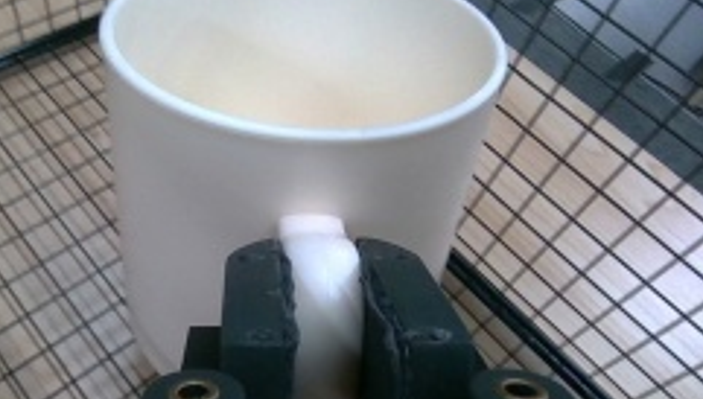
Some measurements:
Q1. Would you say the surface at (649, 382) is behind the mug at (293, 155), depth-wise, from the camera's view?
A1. Yep.

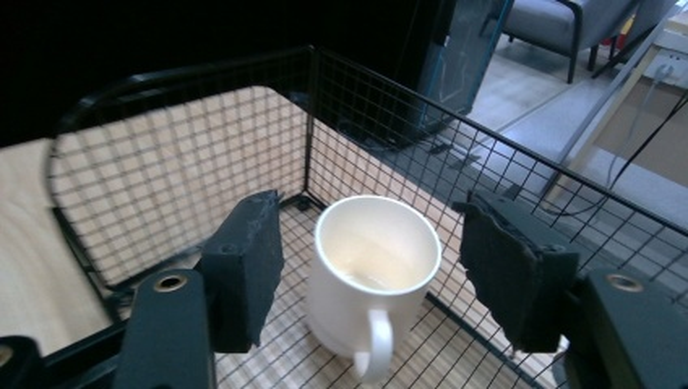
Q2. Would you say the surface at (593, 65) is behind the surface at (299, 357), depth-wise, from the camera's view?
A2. Yep.

